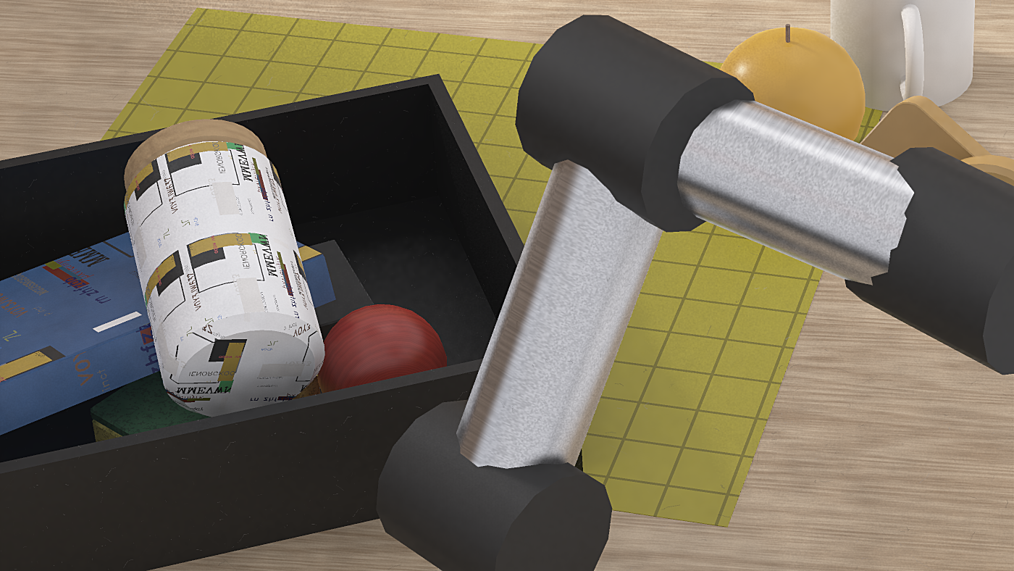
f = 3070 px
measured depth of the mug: 5 feet.
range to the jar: 5 feet.
